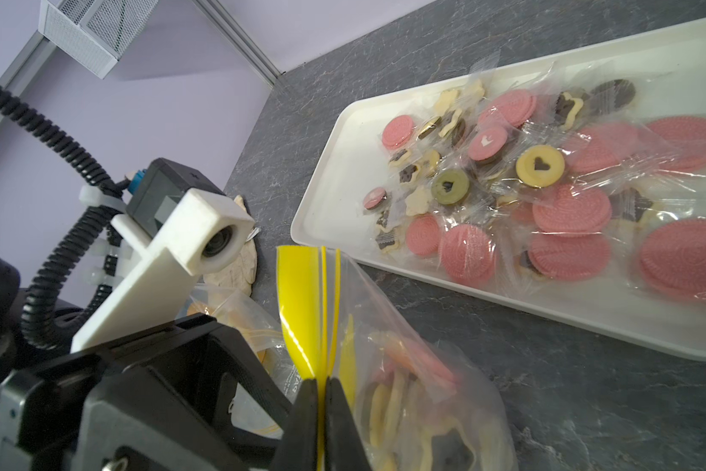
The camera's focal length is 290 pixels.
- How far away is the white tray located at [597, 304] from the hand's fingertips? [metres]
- Approximately 0.210 metres.
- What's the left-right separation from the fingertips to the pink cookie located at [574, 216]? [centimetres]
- Right 18.1 centimetres.
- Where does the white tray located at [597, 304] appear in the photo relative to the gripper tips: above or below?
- Above.
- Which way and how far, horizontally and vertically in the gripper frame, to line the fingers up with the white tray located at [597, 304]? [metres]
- Right 0.186 metres, down 0.036 metres.
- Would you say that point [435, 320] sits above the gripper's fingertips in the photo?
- Yes.
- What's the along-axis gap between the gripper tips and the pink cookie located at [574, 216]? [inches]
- Approximately 4.9 inches.
